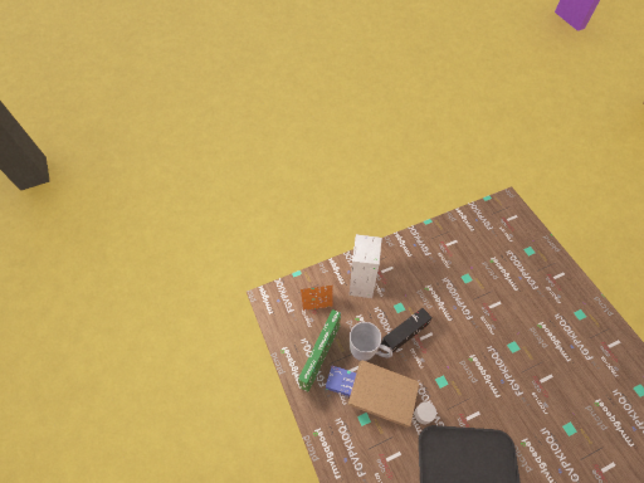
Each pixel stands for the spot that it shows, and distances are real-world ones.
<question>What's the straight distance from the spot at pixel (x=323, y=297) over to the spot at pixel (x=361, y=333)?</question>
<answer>138 mm</answer>
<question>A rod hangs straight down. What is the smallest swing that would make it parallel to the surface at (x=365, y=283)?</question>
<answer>0°</answer>
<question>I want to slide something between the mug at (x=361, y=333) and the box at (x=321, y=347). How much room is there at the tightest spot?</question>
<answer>42 mm</answer>
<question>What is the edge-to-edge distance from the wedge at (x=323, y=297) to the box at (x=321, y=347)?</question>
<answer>47 mm</answer>
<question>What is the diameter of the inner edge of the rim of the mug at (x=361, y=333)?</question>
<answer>75 mm</answer>
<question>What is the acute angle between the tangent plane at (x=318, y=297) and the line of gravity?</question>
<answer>0°</answer>
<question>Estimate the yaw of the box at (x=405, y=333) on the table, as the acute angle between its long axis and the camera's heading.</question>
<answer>55°</answer>
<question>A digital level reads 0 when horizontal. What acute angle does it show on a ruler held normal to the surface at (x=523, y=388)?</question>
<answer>90°</answer>
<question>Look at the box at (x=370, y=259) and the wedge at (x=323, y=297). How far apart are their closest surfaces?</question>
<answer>51 mm</answer>
